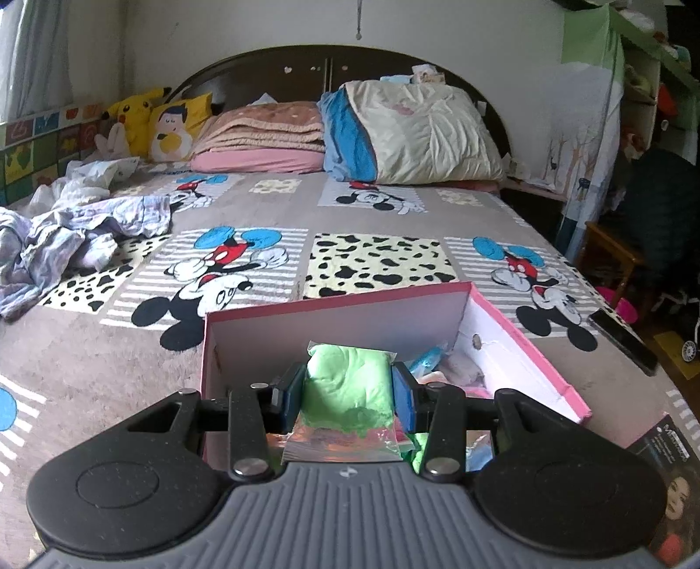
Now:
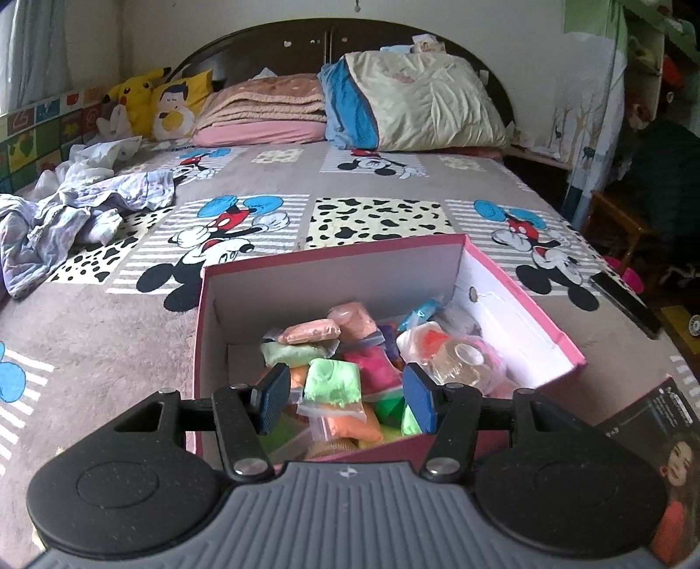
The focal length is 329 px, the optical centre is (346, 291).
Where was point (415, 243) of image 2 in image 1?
[420, 292]
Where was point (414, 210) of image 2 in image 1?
[413, 249]
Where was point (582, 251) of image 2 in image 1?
[580, 288]
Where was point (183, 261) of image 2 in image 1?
[179, 295]
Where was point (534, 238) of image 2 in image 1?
[533, 277]
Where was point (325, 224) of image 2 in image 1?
[324, 262]
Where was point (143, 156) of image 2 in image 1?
[139, 178]
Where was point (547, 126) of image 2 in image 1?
[543, 157]
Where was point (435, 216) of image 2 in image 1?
[435, 254]
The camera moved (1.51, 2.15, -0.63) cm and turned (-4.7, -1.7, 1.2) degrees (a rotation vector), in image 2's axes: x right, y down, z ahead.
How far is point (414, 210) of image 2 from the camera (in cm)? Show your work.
In image 1: (413, 249)
Lens distortion: small
Corrected for the turn = (413, 249) rotated by (4.7, 1.7, -1.2) degrees = (423, 219)
Parallax in x = 423 - 414 = 9 px, too small to triangulate
Depth ≈ 61.6 cm
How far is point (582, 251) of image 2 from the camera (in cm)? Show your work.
In image 1: (580, 288)
Lens distortion: too large to triangulate
Depth ≈ 55.0 cm
